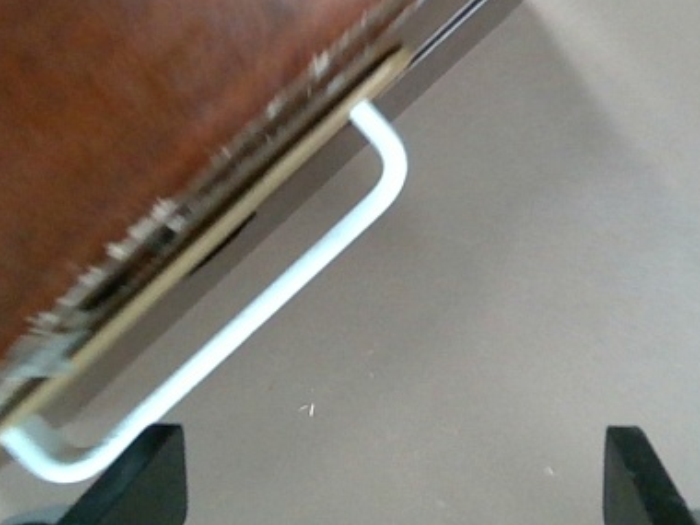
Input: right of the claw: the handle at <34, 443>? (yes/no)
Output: No
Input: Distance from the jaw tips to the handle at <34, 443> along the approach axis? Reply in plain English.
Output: The remaining forward travel before the fingers are even with the handle at <34, 443> is 2.7 in.
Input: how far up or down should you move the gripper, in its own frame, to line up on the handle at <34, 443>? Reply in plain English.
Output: The up/down move of the end effector in its own frame that lines it up with the handle at <34, 443> is 1.1 in down.
